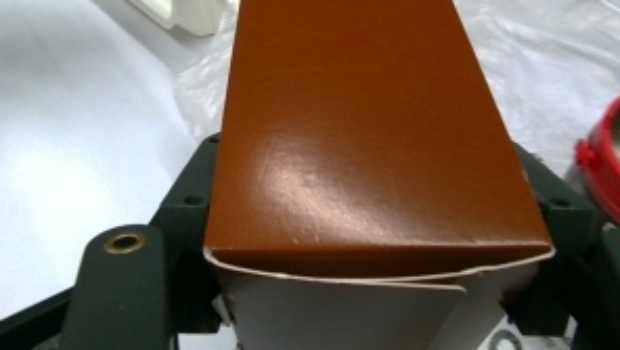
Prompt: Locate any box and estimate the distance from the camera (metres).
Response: (365, 95), 0.074 m

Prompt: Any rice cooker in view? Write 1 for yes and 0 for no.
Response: 0

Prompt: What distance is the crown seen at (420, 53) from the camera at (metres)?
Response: Not in this picture.

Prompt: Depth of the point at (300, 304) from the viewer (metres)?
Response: 0.067

